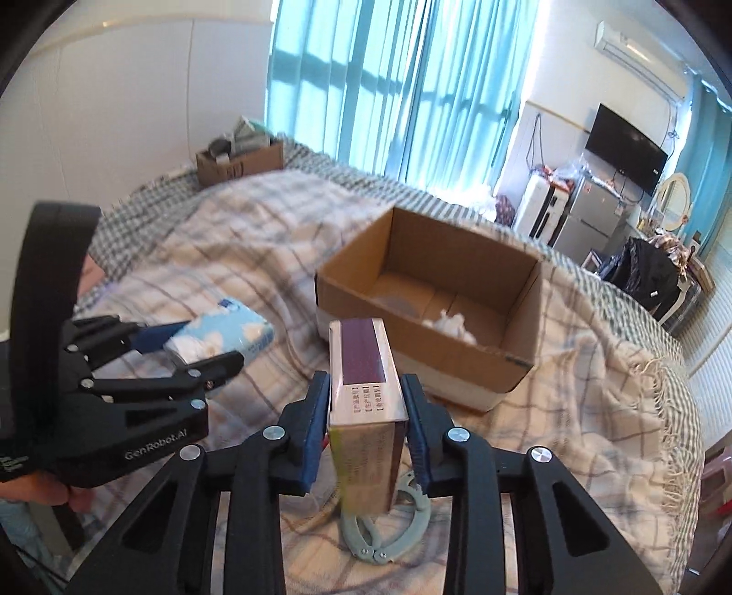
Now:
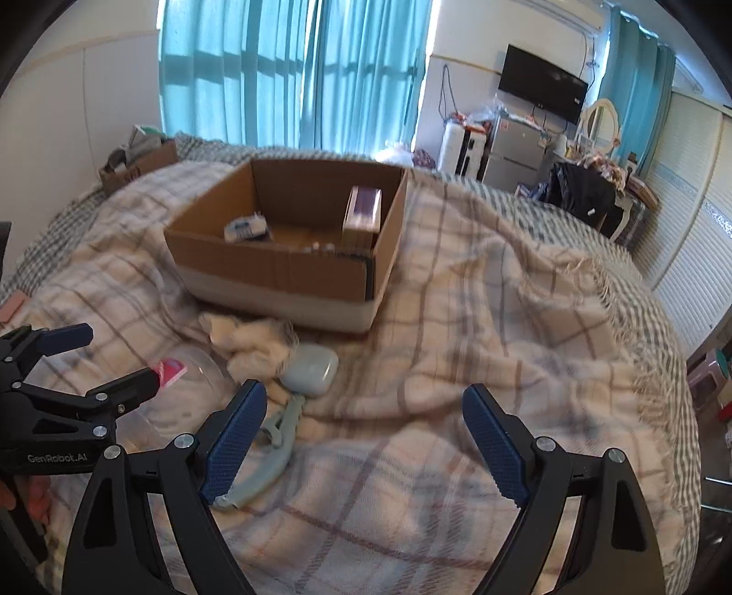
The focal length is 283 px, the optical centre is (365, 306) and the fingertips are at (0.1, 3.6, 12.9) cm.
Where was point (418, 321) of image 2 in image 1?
[526, 407]
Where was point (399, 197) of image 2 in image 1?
[536, 294]
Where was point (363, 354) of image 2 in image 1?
[479, 429]
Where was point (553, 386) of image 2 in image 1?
[616, 479]
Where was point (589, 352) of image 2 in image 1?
[640, 451]
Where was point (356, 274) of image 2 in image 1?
[513, 376]
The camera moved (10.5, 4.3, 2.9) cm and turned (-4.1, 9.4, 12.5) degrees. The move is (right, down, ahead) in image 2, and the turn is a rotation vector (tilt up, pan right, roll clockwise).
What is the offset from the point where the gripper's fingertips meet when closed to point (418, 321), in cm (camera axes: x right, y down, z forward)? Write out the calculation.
Match in image 1: (526, 407)
Lens distortion: too large to triangulate
Estimated depth ≈ 28.3 cm
Right of the camera = (x - centre x) * depth / focal length = (418 - 365) * 28.3 / 283 = 5.3 cm
Down from the camera = (y - centre y) * depth / focal length = (321 - 306) * 28.3 / 283 = 1.5 cm
From the fingertips = (right, down, depth) - fingertips = (5.3, 1.5, 28.3) - (0.1, 3.6, 12.9) = (5.2, -2.1, 15.4) cm
Between the fingers? no
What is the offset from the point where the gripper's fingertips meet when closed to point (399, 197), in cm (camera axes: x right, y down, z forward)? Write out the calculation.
Match in image 1: (536, 294)
Lens distortion: too large to triangulate
Estimated depth ≈ 27.2 cm
Right of the camera ≈ 3.4 cm
Down from the camera ≈ -11.1 cm
From the fingertips = (right, down, depth) - fingertips = (3.4, -11.1, 27.2) - (0.1, 3.6, 12.9) = (3.3, -14.7, 14.3) cm
Between the fingers? no
